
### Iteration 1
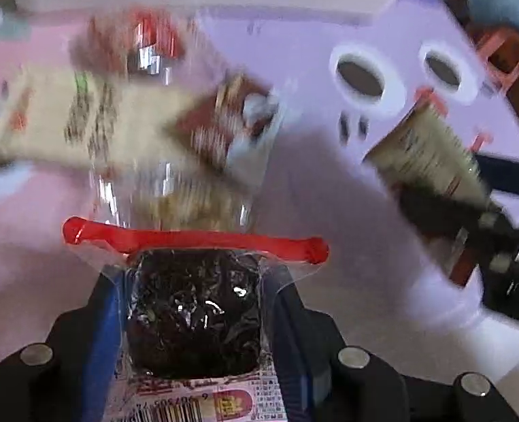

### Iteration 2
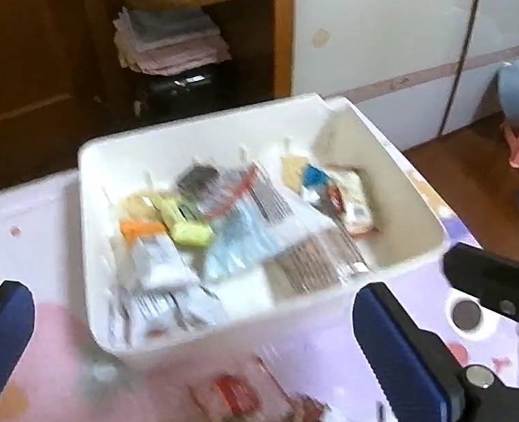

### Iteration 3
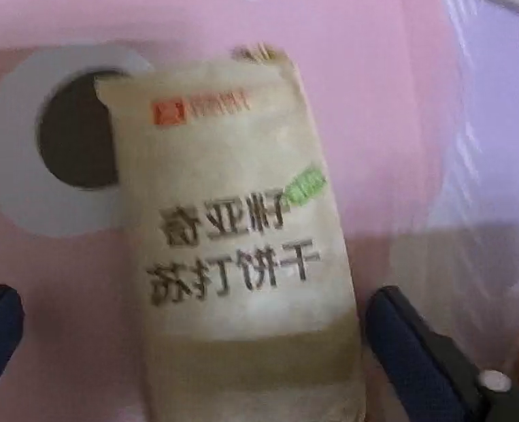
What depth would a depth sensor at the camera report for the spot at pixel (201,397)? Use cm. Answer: 10.6 centimetres.
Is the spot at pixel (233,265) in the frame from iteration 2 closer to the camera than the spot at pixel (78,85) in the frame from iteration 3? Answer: Nope.
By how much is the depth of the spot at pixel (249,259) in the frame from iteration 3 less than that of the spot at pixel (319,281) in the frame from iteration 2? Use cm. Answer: 26.3 centimetres.
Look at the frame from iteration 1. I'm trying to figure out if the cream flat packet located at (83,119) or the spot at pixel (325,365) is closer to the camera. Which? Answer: The spot at pixel (325,365).
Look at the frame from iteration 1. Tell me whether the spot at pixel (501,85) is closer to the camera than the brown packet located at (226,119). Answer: Nope.
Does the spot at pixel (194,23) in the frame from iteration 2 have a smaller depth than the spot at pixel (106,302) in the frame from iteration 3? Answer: Nope.
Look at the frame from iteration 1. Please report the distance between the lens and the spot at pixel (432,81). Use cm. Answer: 31.9 centimetres.
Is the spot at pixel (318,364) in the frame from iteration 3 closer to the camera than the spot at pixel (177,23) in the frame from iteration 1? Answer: Yep.
